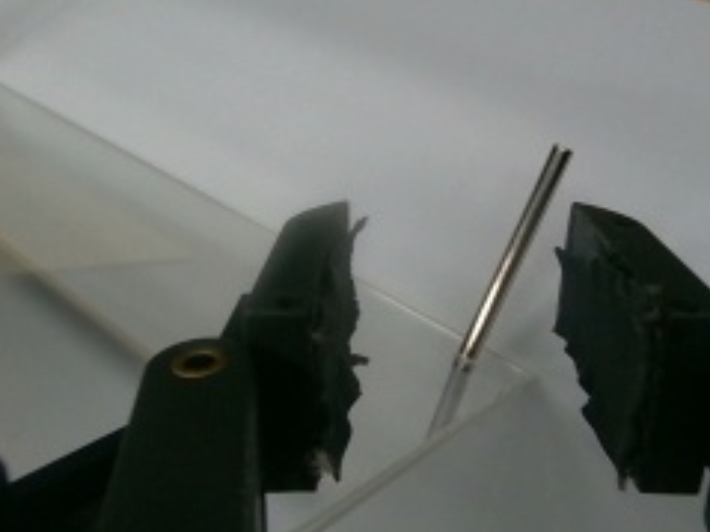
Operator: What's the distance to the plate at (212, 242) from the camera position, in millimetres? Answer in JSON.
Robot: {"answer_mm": 245}
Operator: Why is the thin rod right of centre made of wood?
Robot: It looks like shiny metal, not wood.
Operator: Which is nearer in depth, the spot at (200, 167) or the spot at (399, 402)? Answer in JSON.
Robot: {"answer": "spot at (399, 402)"}
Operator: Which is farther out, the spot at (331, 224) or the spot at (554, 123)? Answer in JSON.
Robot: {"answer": "spot at (554, 123)"}
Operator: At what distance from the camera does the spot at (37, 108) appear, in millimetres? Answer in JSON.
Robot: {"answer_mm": 310}
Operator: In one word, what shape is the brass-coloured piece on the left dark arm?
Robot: Ring
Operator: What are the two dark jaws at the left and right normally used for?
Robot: They close together to grip and hold objects.
